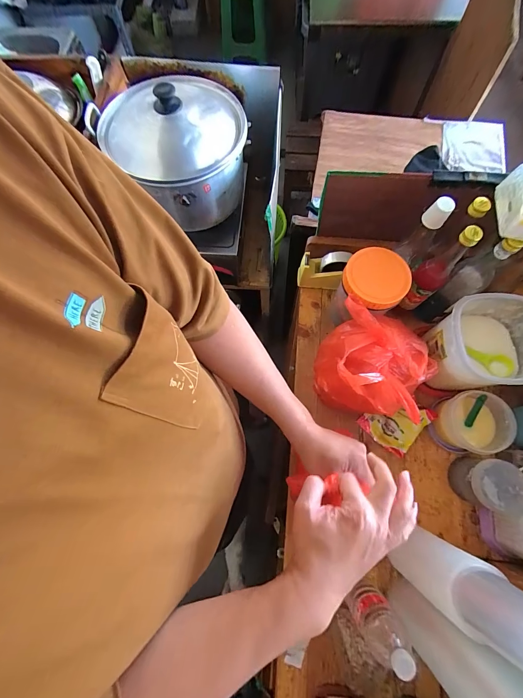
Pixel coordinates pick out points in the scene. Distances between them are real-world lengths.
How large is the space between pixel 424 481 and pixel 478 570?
0.773 feet

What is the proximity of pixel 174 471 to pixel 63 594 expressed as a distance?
11.1 centimetres

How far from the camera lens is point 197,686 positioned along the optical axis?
10.18 inches

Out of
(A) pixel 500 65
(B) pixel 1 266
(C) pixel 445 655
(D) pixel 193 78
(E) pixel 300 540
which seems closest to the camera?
(B) pixel 1 266

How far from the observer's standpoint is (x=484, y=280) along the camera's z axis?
1.819ft

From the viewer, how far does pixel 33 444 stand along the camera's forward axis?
164 mm

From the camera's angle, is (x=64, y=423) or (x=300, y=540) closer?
(x=64, y=423)

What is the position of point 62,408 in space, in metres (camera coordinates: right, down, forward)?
(-0.119, 0.036, 0.177)

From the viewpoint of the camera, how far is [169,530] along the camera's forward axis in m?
0.282

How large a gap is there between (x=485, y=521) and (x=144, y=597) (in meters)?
0.666

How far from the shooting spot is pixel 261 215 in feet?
3.062

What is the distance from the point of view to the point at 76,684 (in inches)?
7.47

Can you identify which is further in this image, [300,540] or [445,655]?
[445,655]

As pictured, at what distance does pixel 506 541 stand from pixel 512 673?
27.7cm

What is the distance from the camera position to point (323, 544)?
29.0 cm

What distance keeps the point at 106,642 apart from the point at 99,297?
246 mm

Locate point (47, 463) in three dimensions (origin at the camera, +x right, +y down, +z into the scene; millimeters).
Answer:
(-122, 65, 169)

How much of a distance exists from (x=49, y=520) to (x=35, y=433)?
56 millimetres

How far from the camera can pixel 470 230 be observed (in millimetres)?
477

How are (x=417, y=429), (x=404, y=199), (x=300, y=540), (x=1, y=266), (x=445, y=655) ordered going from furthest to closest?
(x=417, y=429) > (x=404, y=199) > (x=445, y=655) > (x=300, y=540) > (x=1, y=266)

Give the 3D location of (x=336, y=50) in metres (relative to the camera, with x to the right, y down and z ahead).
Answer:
(0.398, -1.581, 1.572)

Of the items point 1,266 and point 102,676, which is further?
point 102,676

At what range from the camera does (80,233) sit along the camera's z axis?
19.6 cm
